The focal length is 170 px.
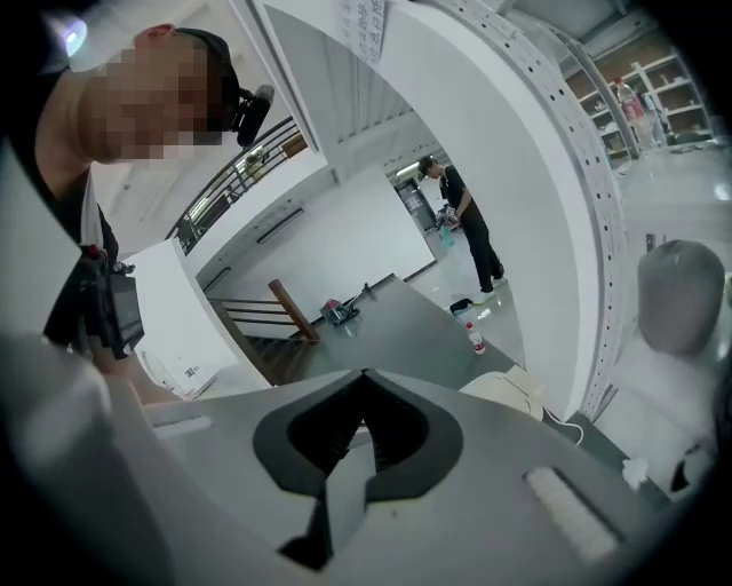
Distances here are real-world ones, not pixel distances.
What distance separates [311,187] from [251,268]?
7.894ft

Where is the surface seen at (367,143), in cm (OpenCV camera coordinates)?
(1.7, -240.6, 237.6)

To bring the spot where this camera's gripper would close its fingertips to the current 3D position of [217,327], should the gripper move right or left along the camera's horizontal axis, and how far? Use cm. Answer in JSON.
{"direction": "left", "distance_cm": 134.2}

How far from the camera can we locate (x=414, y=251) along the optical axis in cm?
392.6

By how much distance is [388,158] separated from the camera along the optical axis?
148.17 inches

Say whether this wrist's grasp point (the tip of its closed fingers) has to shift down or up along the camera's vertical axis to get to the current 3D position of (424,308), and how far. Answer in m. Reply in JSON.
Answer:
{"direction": "down", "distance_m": 0.167}

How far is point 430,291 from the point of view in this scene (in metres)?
2.842

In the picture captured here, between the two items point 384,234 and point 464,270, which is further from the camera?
point 384,234

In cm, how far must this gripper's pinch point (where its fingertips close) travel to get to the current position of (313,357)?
256.7

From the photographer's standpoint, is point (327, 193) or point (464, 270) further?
point (327, 193)

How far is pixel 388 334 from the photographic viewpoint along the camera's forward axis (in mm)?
1800

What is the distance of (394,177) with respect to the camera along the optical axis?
463.5 centimetres

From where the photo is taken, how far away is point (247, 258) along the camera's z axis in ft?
12.203

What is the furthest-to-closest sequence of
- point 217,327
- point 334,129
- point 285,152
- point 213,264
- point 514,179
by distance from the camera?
1. point 213,264
2. point 285,152
3. point 334,129
4. point 217,327
5. point 514,179

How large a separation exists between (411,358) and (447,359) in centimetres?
30.7

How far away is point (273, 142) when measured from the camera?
7.747ft

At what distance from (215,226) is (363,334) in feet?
10.366

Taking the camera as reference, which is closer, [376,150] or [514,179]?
[514,179]

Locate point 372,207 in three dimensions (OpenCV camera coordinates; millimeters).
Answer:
(127, -1836, 3712)

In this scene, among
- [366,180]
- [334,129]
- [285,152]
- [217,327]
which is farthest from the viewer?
[366,180]

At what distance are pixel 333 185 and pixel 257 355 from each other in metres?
3.670

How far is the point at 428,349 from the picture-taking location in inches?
48.75

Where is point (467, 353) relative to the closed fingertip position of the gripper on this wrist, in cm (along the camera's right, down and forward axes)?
(64.7, 35.8, 86.7)

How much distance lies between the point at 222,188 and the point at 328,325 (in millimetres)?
3522

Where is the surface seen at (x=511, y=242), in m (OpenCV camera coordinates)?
(0.340, -0.109, 0.329)

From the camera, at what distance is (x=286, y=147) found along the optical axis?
237.5 centimetres

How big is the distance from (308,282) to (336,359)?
246.3 centimetres
